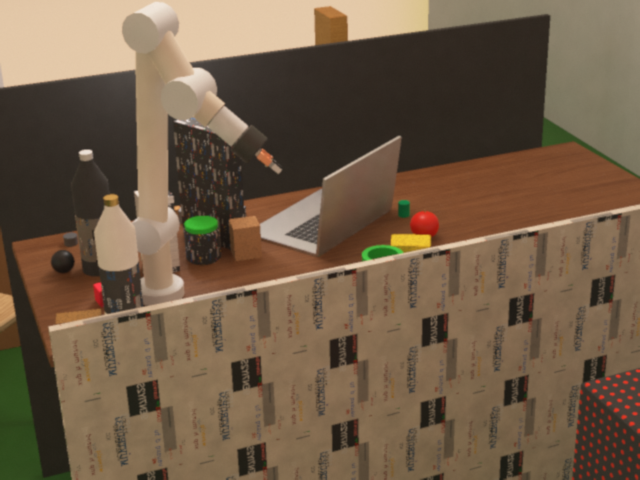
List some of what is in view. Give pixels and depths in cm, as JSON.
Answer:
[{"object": "bottle", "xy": [88, 208], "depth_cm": 261.1}]

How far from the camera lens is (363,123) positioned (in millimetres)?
3355

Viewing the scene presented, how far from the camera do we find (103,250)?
7.745ft

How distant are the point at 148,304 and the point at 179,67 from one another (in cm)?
58.6

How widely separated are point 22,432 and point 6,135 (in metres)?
1.17

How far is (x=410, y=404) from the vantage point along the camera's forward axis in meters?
2.50

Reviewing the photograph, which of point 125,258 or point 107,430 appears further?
point 125,258

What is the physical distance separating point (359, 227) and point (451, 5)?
4.70 metres

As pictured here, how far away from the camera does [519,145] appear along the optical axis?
3.61 meters

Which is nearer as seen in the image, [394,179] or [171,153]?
[394,179]

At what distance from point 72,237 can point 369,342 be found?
910 mm

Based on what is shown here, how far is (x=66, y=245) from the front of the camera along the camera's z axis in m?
2.85

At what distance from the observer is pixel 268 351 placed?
2.29 metres

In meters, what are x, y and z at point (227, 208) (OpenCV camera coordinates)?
(-0.233, -0.079, 2.755)

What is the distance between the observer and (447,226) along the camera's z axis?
2.90 meters

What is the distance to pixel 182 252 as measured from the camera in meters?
2.80

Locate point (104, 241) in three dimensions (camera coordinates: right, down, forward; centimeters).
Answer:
(-46.3, 0.3, 234.9)

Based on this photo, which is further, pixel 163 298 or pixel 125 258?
pixel 163 298
